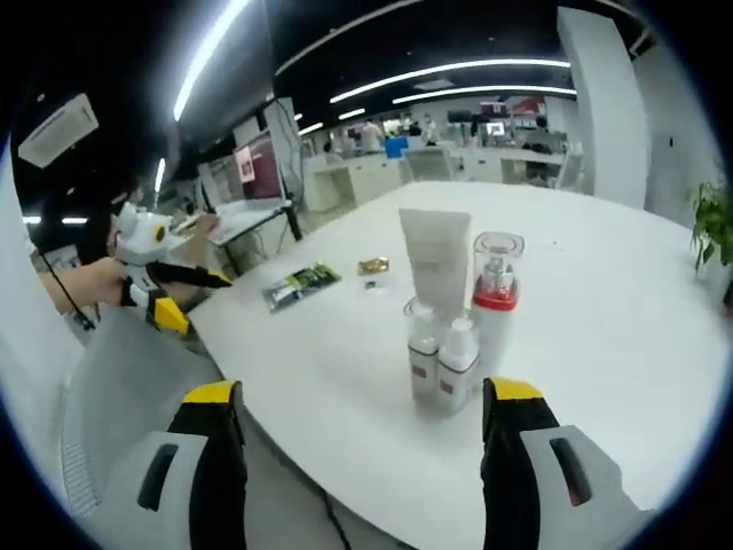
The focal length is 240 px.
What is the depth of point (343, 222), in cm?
82.7
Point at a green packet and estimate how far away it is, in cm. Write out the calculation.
Location: (312, 280)
Edges: (266, 302), (330, 269)
Apparent span = √((330 - 266)² + (302 - 269)²) = 72 px
Physical span ≈ 16.0 cm
Depth = focal length · physical span / apparent span = 240 · 16.0 / 72 = 53.3 cm
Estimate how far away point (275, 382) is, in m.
0.298
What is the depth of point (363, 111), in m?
4.511
